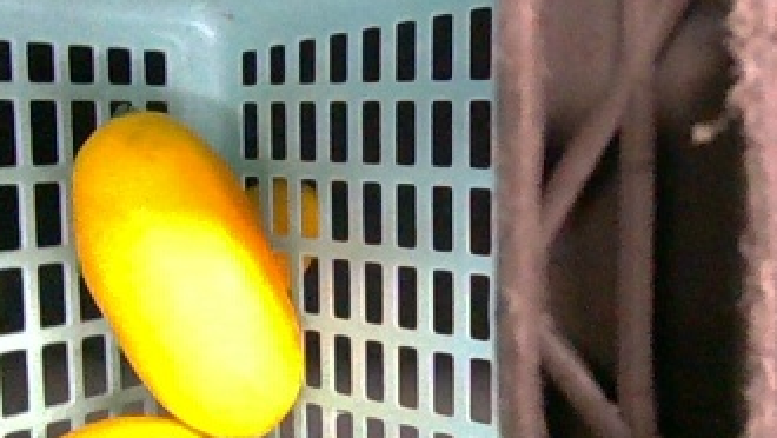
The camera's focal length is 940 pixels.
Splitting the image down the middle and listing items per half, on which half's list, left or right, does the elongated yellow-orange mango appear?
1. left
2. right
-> 1
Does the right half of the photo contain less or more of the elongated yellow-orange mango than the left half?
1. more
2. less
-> 2
